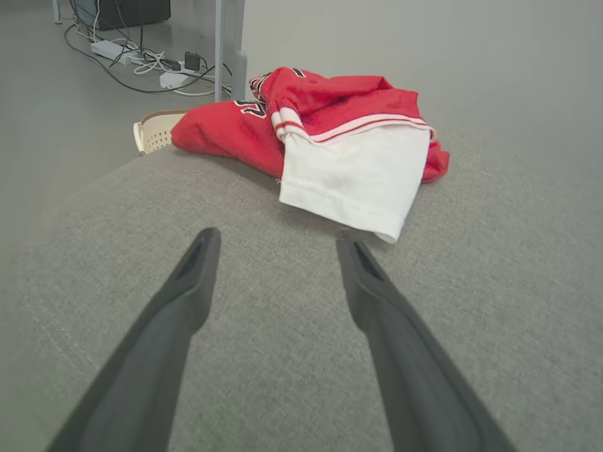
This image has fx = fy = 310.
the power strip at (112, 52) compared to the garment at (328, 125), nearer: the garment
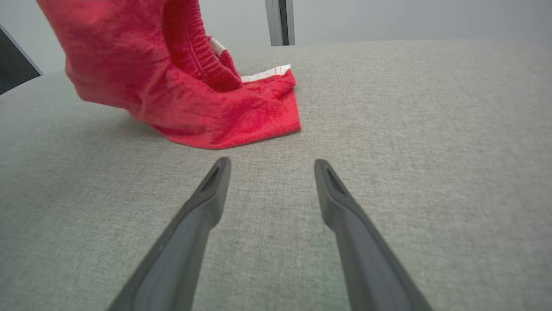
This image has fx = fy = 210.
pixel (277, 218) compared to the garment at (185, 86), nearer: pixel (277, 218)
